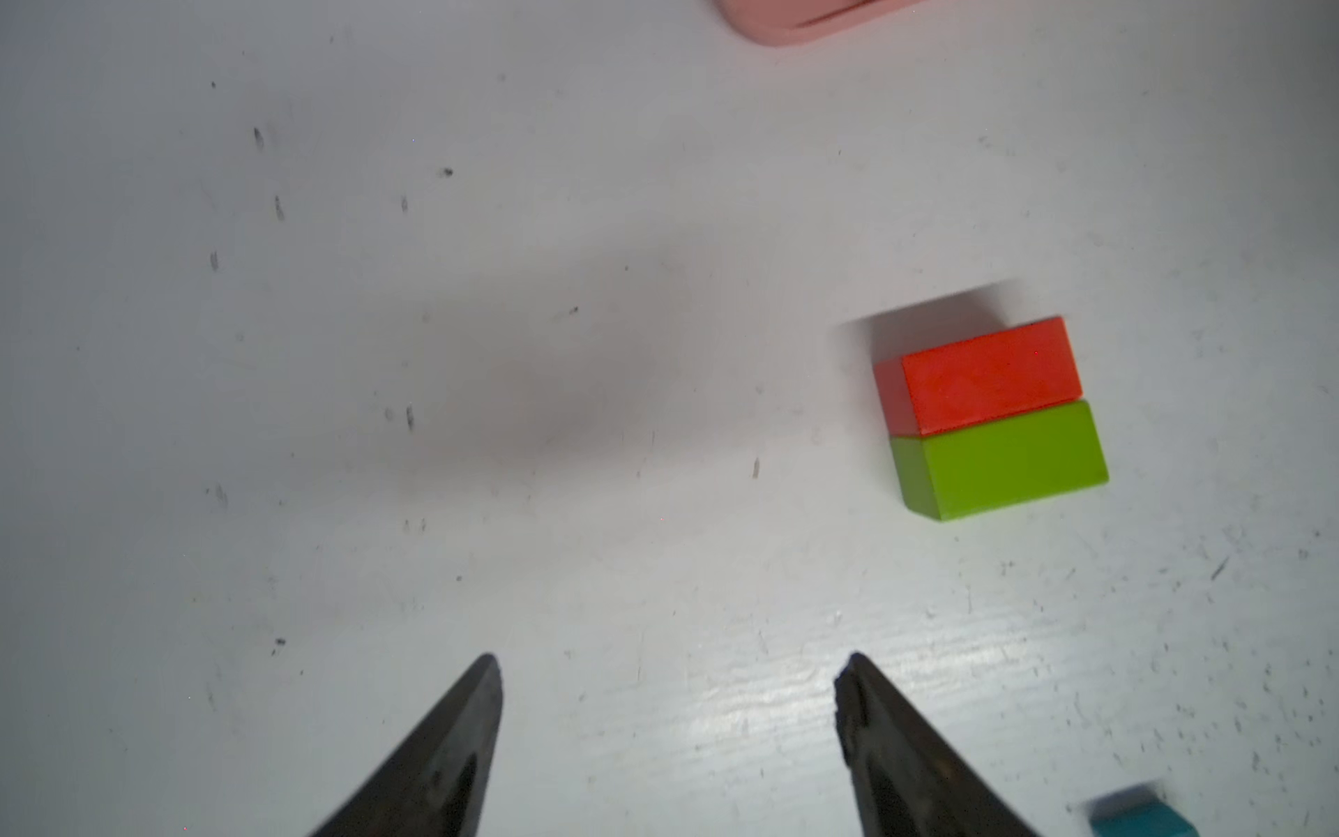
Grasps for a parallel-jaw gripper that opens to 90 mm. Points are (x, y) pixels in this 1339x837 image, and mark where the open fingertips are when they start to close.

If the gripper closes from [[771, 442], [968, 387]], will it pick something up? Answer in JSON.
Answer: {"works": false, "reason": "finger_hits_object"}

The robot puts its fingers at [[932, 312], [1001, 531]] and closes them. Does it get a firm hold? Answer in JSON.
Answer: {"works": true}

